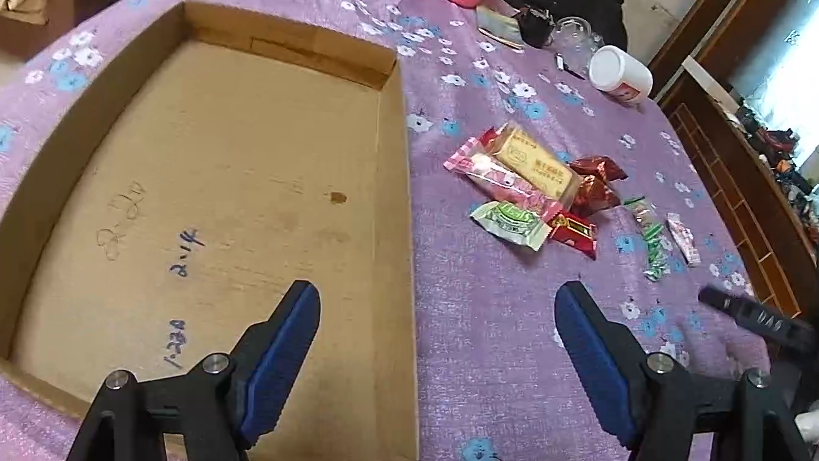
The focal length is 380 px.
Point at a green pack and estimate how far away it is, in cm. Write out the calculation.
Location: (511, 222)
Edges: (474, 209), (548, 237)
Apparent span = √((548 - 474)² + (237 - 209)²) = 79 px
Physical span ≈ 5.9 cm
Distance from the camera = focal length × physical span / apparent span = 380 × 5.9 / 79 = 28.4 cm
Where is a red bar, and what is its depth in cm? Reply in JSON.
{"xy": [574, 232], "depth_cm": 30.1}
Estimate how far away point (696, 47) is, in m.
1.380
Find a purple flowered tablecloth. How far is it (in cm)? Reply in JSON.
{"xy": [483, 323], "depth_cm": 22.1}
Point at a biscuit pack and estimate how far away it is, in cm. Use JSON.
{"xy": [533, 164], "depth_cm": 31.3}
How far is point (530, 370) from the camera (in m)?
0.211
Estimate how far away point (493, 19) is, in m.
0.600
